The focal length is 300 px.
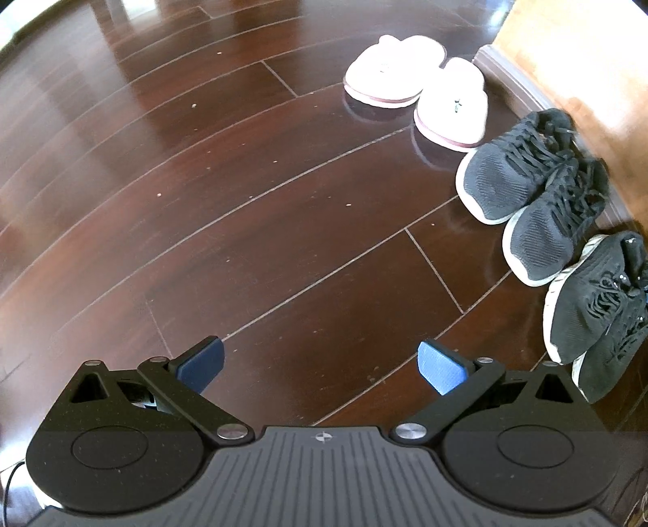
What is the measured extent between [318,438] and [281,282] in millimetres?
263

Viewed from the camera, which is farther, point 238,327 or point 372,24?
point 372,24

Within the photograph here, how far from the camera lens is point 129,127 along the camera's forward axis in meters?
0.358

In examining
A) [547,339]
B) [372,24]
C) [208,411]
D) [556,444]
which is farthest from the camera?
[372,24]

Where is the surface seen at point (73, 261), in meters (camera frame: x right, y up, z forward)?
(-0.325, 0.015, 0.299)

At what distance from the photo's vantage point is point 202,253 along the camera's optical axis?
1.045 feet

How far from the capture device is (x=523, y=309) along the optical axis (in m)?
0.335

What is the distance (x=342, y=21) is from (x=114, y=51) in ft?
1.653

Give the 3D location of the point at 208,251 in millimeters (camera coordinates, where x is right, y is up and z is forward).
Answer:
(-126, 22, 320)

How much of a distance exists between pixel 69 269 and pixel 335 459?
0.413 m

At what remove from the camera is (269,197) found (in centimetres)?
34.3

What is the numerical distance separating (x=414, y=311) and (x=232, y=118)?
33.8 cm

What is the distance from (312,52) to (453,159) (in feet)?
0.972

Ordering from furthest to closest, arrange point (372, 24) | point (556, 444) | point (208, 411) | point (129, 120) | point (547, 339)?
point (372, 24) → point (129, 120) → point (547, 339) → point (208, 411) → point (556, 444)

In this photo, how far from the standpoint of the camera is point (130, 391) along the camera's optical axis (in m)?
0.079

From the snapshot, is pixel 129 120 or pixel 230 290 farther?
pixel 129 120

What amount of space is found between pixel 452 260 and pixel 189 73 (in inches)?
19.33

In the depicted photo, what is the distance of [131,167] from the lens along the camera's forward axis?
340 millimetres

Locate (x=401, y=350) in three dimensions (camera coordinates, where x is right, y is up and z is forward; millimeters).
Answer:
(81, -81, 310)

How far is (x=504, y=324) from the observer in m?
0.328

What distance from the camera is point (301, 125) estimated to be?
376 millimetres

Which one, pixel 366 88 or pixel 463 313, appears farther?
pixel 366 88

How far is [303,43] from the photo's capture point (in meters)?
0.433
